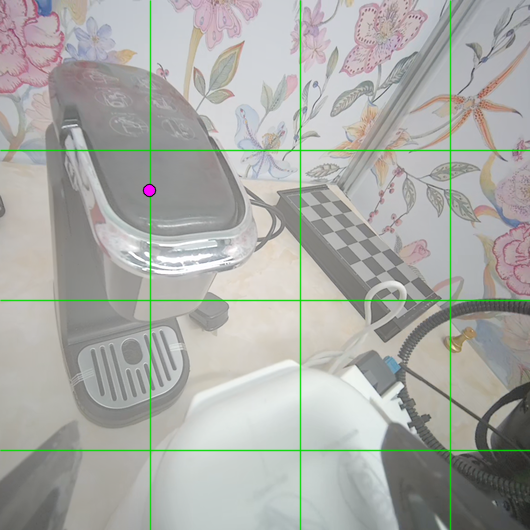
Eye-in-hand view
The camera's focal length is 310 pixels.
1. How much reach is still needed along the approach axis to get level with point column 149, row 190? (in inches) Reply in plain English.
Point column 149, row 190 is 3.8 inches ahead.
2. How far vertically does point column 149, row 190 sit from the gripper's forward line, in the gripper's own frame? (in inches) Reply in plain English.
Offset is 1.9 inches up.
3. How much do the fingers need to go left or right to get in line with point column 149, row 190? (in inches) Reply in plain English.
Estimate: 1.7 inches left.
